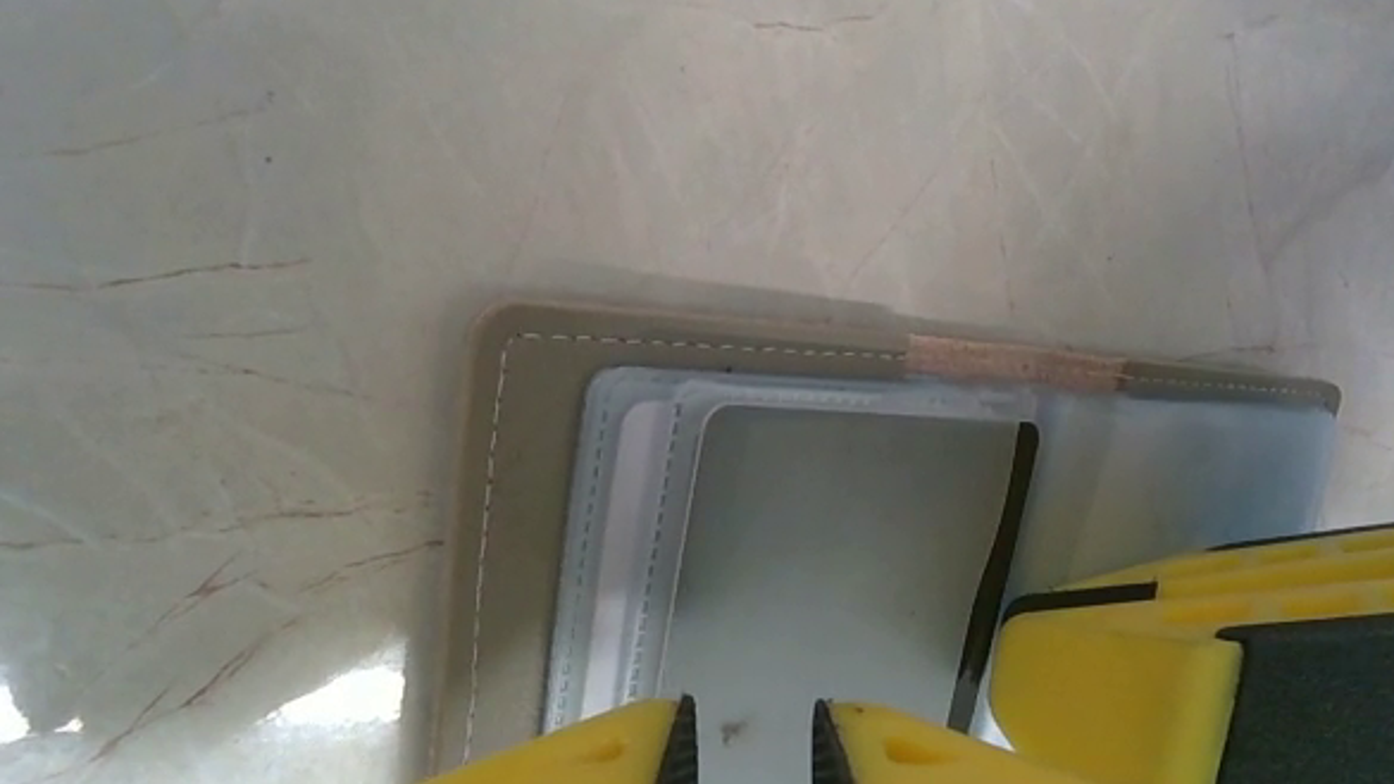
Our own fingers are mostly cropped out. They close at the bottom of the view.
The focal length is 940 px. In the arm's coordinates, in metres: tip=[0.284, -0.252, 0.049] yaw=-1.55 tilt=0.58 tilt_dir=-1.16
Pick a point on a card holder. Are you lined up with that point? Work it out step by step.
Card holder: at (811, 513)
Where the gripper would land: (656, 652)
Gap right in the picture ≈ 0.022 m
Gap up in the picture ≈ 0.014 m
Picture right, in the arm's axes = (cos(yaw), sin(yaw)) = (cos(-1.55), sin(-1.55)) = (0.021, -1.000)
Picture up, in the arm's axes = (-sin(yaw), cos(yaw)) = (1.000, 0.021)
Move = gap right × picture right + gap up × picture up = 0.022 × (0.021, -1.000) + 0.014 × (1.000, 0.021) = (0.014, -0.022) m
Goal = tip + move = (0.284, -0.252) + (0.014, -0.022) = (0.298, -0.274) m
Length of the move = √(0.014² + (-0.022)²) = 0.026 m
Lined up (within 0.02 m)? 0.026 ≥ 0.02, so no
